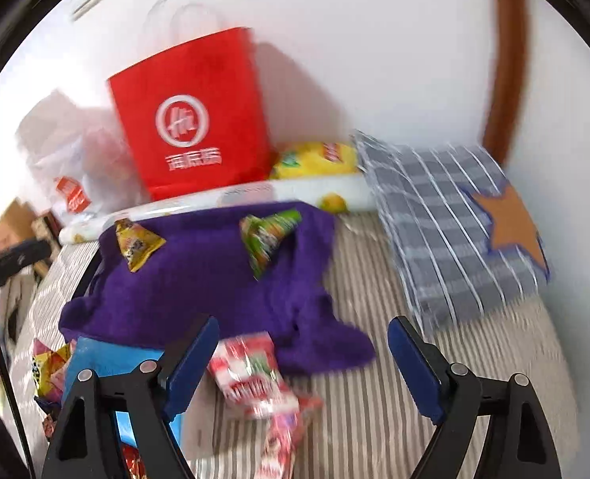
[request] Where in the image do you see the striped bedding, and how far from the camera (in cm)?
[reply] (377, 379), 17.9 centimetres
[request] Say how far the surface at (360, 435) is from the surface at (268, 118). Reply in plain English.
[reply] My estimate is 46.6 centimetres.
[request] Roughly how far is the surface at (414, 204) from the surface at (452, 132) in the actual scene? Reply in plain English.
[reply] Estimated: 27.8 centimetres.
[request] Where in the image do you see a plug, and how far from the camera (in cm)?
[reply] This photo doesn't show any plug.
